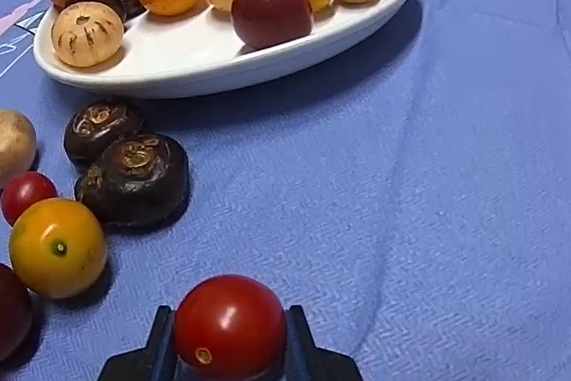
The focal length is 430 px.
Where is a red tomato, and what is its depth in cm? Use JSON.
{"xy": [228, 329], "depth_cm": 10.4}
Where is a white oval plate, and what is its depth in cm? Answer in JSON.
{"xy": [177, 75], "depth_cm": 17.2}
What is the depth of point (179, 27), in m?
0.256
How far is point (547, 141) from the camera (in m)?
0.148
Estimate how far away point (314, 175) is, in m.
0.168
